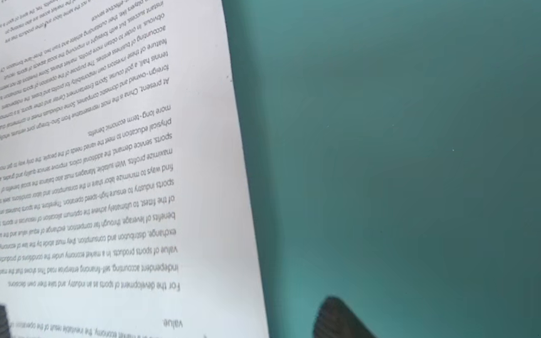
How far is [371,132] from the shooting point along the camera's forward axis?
0.17 m

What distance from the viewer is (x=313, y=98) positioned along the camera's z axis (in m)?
0.18

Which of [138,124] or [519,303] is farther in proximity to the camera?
[138,124]

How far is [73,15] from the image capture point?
230 mm

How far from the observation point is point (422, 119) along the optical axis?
16.9 centimetres

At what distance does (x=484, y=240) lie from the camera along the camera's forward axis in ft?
0.53

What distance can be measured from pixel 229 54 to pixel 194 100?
0.03 meters

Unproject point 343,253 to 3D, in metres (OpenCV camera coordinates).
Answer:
(0.024, 0.027, 0.174)

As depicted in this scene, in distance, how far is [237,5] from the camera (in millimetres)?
194

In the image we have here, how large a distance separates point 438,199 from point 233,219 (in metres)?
0.07

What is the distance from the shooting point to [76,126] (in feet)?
0.72

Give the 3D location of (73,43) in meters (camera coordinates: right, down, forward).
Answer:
(-0.118, -0.069, 0.228)

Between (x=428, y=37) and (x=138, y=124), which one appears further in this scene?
(x=138, y=124)

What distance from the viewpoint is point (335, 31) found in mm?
180

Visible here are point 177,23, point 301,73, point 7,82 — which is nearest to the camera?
point 301,73

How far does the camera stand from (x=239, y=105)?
7.49 inches

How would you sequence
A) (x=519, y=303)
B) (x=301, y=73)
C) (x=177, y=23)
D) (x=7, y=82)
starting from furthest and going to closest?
(x=7, y=82) → (x=177, y=23) → (x=301, y=73) → (x=519, y=303)

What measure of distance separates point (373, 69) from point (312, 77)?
2.3 centimetres

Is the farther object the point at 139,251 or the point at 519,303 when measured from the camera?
the point at 139,251

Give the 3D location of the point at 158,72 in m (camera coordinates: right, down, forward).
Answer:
(-0.057, -0.046, 0.205)

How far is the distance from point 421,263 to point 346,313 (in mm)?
77

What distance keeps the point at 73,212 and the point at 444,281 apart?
16.6 centimetres
